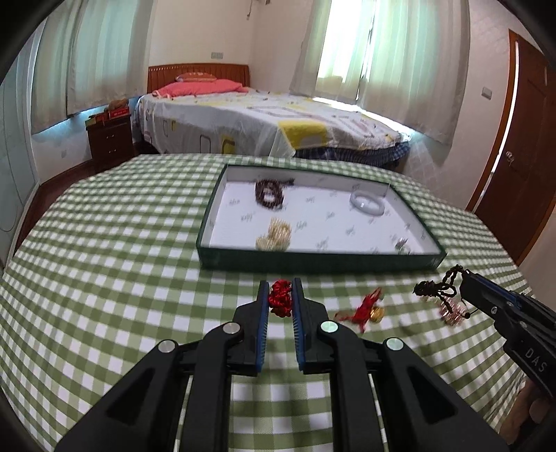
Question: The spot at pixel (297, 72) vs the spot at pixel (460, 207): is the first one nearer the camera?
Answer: No.

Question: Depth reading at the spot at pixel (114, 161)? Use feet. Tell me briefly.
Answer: The camera is 4.8 feet from the spot at pixel (114, 161).

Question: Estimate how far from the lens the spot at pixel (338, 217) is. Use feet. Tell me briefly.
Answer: The camera is 1.1 feet from the spot at pixel (338, 217).

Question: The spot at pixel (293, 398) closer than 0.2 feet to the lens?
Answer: No.

